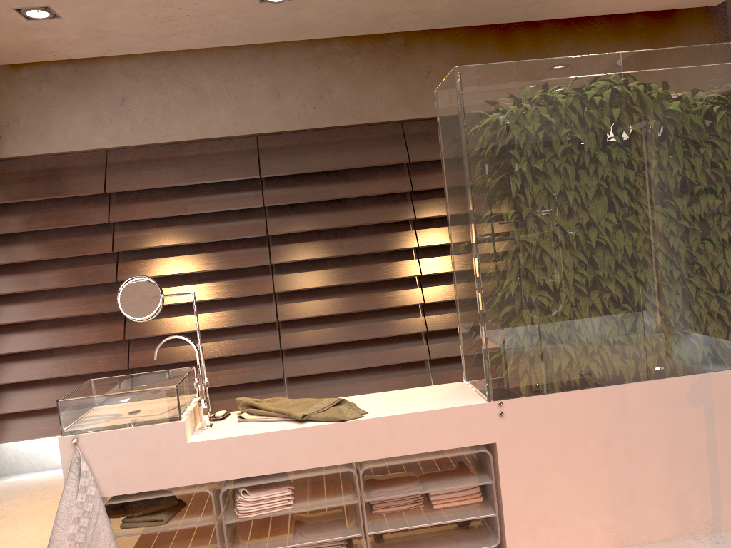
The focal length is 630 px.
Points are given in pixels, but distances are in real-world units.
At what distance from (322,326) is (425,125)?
5.04 feet

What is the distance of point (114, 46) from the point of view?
3.65m

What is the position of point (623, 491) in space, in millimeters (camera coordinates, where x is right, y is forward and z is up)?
(958, 2350, -810)

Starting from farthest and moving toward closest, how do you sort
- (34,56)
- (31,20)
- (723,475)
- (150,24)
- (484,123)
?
(34,56)
(150,24)
(31,20)
(723,475)
(484,123)

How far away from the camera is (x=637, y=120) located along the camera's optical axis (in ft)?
7.49

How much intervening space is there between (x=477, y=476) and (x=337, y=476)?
21.9 inches

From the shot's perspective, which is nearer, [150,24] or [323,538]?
[323,538]

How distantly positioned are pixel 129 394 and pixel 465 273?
4.19ft

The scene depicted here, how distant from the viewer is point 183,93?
410cm

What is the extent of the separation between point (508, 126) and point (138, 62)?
2.81 metres

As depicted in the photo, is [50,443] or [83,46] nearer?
[83,46]

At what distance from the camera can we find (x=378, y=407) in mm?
2386

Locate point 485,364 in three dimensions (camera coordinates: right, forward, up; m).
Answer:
(0.43, 2.28, -0.33)

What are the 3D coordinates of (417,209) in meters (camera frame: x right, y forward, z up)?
(0.35, 4.23, 0.43)

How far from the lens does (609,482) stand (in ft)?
7.69

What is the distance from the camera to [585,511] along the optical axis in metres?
2.34

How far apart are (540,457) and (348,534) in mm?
751

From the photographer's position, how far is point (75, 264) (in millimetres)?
4090

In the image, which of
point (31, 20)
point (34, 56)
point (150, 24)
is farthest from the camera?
point (34, 56)

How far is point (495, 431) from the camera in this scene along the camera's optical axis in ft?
7.53

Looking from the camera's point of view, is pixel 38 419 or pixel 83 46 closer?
pixel 83 46

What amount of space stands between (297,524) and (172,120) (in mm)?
2768

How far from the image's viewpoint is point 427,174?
4.24 meters
